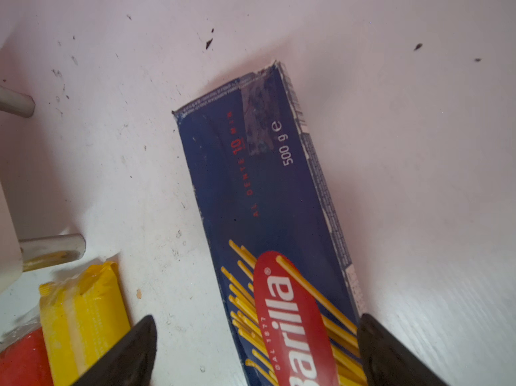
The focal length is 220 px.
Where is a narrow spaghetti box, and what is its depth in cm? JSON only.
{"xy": [291, 296], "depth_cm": 10.9}
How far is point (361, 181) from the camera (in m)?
0.135
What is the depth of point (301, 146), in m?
0.115
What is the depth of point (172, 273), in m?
0.179
